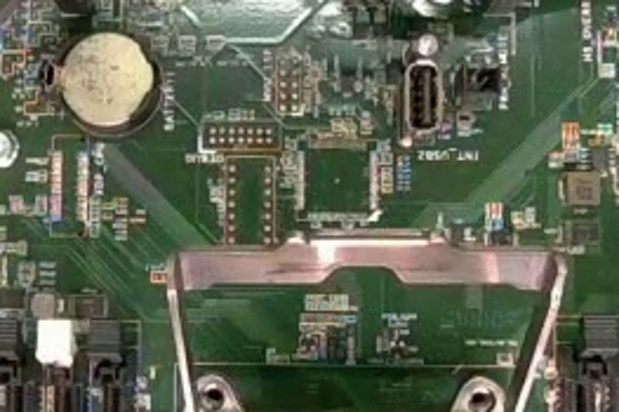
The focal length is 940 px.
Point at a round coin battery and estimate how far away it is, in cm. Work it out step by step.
Location: (109, 78)
Edge pixels: (71, 46), (146, 121)
Span in the image = √((146 − 71)² + (121 − 46)²) = 106 px
Physical span ≈ 2.3 cm
Depth = focal length × physical span / span in the image = 940 × 2.3 / 106 = 20.4 cm
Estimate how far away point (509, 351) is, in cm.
19.3
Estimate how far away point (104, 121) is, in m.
0.194
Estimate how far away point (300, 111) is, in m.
0.198
